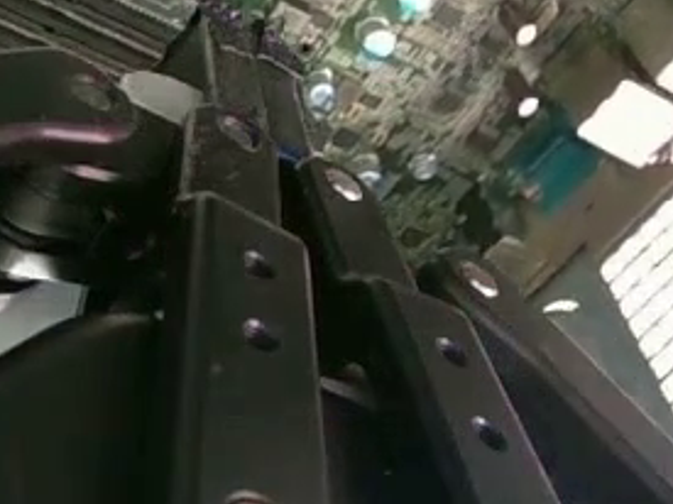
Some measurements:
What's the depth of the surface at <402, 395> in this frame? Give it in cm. 9.2 cm.
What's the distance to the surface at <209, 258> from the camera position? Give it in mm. 89 mm.
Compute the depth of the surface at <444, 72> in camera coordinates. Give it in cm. 26.1 cm.
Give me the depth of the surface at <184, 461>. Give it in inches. 2.7 in.
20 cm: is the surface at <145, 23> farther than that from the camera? Yes.
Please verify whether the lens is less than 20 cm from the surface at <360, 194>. Yes.
